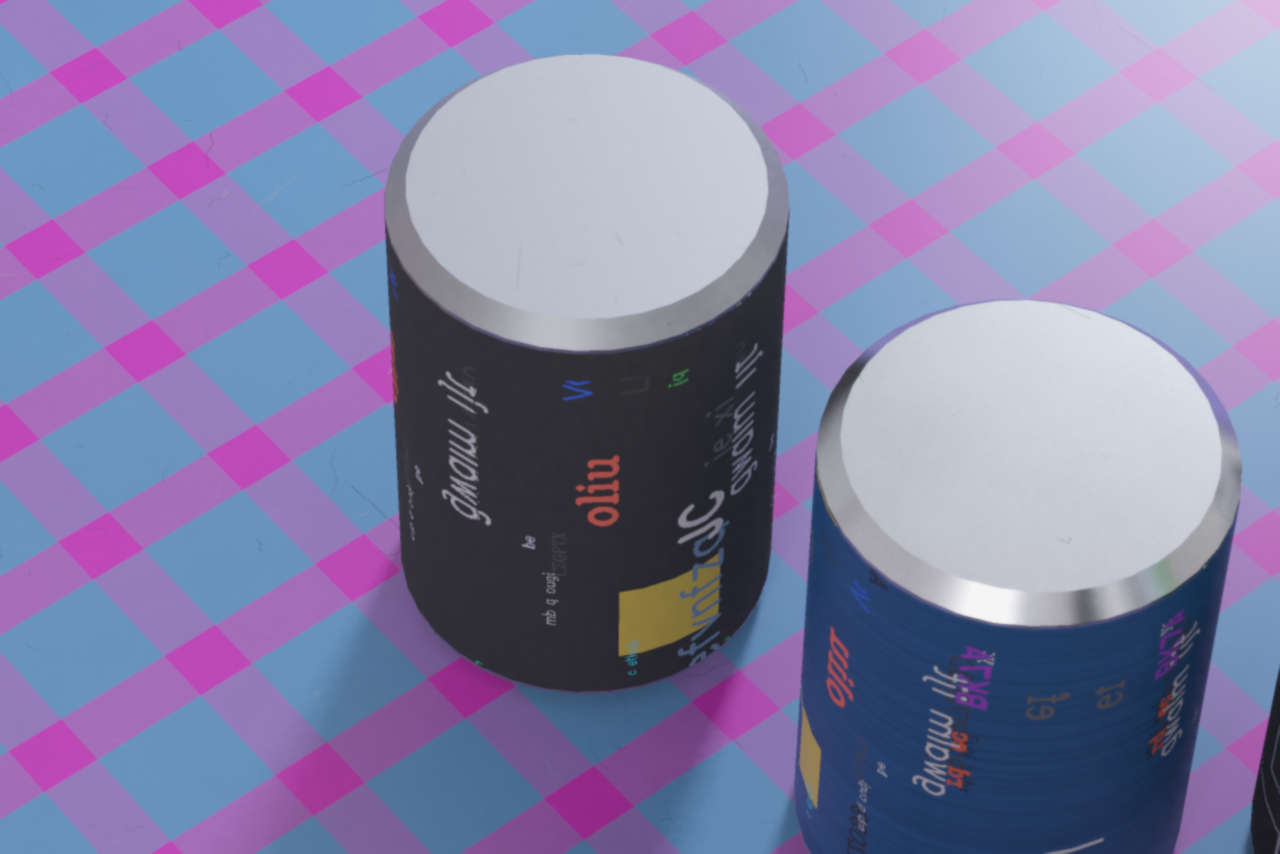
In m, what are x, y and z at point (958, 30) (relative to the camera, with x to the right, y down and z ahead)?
(0.071, -0.089, 0.984)

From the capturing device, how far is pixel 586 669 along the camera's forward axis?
853mm

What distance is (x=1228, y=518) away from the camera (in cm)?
75.7

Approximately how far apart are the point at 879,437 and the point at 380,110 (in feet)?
0.774

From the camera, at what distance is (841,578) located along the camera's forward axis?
0.764 m

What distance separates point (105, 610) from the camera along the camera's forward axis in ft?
2.876

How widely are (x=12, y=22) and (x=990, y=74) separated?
0.218m

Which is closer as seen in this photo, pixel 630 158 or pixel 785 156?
pixel 630 158

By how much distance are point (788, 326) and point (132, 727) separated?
167 mm

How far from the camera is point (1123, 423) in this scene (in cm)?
76.7

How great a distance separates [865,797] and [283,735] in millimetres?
125

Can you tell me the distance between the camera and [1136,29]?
3.232ft

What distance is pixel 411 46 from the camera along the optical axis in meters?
0.979

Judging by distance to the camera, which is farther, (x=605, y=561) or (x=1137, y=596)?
(x=605, y=561)

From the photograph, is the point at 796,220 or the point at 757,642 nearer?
the point at 757,642

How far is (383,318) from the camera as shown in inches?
36.51

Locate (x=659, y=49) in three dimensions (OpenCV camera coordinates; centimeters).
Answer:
(0.4, -8.4, 98.0)
